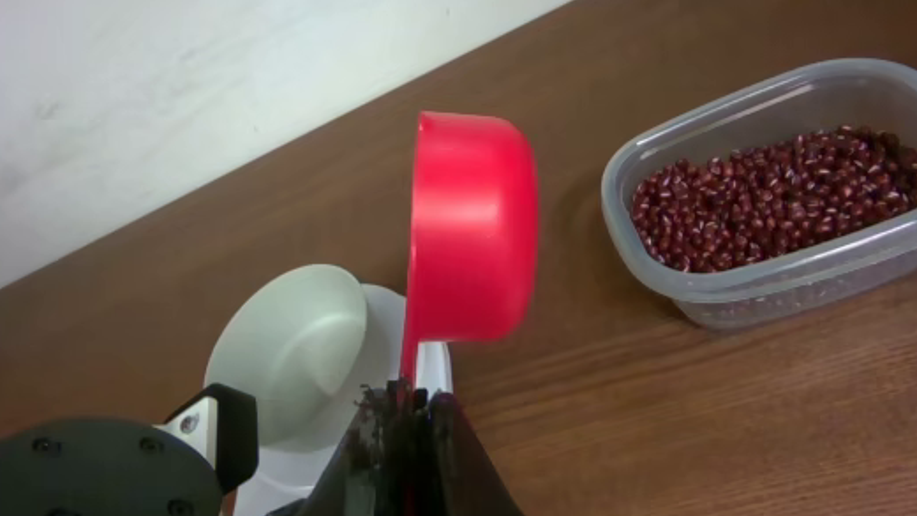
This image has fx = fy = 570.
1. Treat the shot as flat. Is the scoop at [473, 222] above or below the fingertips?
Above
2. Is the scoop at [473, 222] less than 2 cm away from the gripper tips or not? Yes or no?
No
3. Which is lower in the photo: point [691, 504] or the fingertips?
Point [691, 504]
